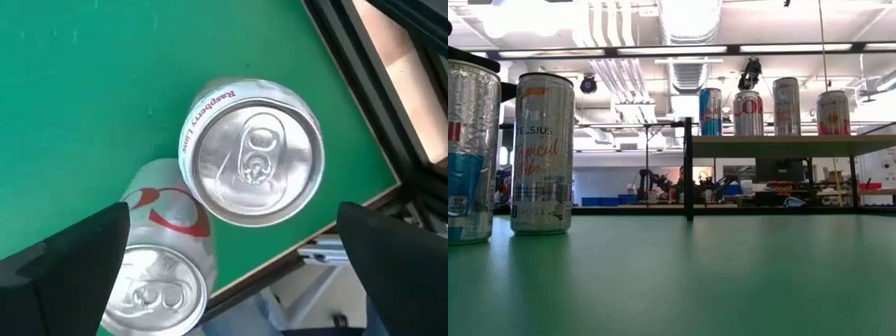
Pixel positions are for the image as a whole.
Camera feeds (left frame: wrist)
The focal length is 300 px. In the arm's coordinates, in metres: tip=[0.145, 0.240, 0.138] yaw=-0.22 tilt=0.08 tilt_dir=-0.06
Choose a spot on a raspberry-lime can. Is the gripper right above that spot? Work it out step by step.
Raspberry-lime can: at (255, 164)
Where the gripper would land: (231, 188)
Offset right in the image ≈ 0.011 m
Offset up in the image ≈ 0.012 m
Image right, in the arm's axes = (cos(yaw), sin(yaw)) = (cos(-0.22), sin(-0.22)) = (0.976, -0.218)
Image up, in the arm's axes = (-sin(yaw), cos(yaw)) = (0.218, 0.976)
Move = offset right · image right + offset up · image up = 0.011 · (0.976, -0.218) + 0.012 · (0.218, 0.976) = (0.013, 0.009) m
Target = tip + move = (0.145, 0.240) + (0.013, 0.009) = (0.158, 0.249) m
Length of the move = √(0.013² + 0.009²) = 0.016 m
Lined up (within 0.02 m)? 0.016 < 0.02, so yes
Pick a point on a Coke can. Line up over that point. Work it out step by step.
Coke can: at (156, 279)
Where the gripper would land: (231, 188)
Offset right in the image ≈ -0.035 m
Offset up in the image ≈ -0.043 m
Image right, in the arm's axes = (cos(yaw), sin(yaw)) = (cos(-0.22), sin(-0.22)) = (0.976, -0.218)
Image up, in the arm's axes = (-sin(yaw), cos(yaw)) = (0.218, 0.976)
Move = offset right · image right + offset up · image up = -0.035 · (0.976, -0.218) + (-0.043) · (0.218, 0.976) = (-0.044, -0.034) m
Target = tip + move = (0.145, 0.240) + (-0.044, -0.034) = (0.101, 0.206) m
Length of the move = √((-0.044)² + (-0.034)²) = 0.056 m
Lined up before moving (within 0.02 m)? 0.056 ≥ 0.02, so no
